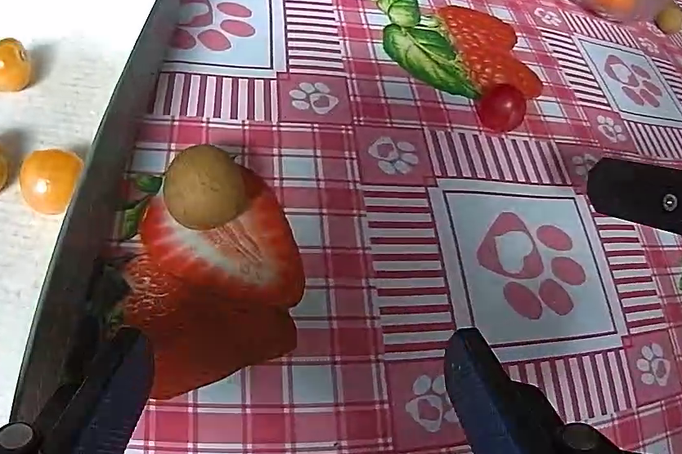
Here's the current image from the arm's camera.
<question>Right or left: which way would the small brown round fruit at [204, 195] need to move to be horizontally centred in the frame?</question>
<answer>right</answer>
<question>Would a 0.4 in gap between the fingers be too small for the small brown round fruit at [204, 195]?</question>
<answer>yes</answer>
